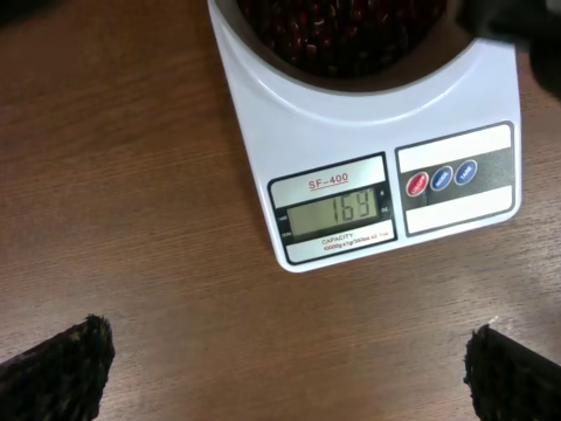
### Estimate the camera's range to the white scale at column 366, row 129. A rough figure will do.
Close to 21 cm.

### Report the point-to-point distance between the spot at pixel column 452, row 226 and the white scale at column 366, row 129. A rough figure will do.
It's about 8 cm.

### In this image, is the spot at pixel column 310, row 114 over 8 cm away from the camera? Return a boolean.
true

